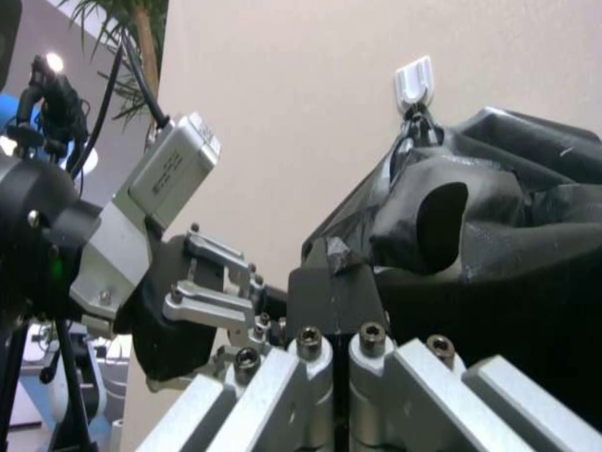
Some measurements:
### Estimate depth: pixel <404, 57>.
41.5 cm.

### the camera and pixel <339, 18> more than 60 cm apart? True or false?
False.

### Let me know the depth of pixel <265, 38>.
59.0 cm.

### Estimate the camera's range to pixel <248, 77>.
59.4 cm.

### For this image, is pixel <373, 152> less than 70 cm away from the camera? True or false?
True.

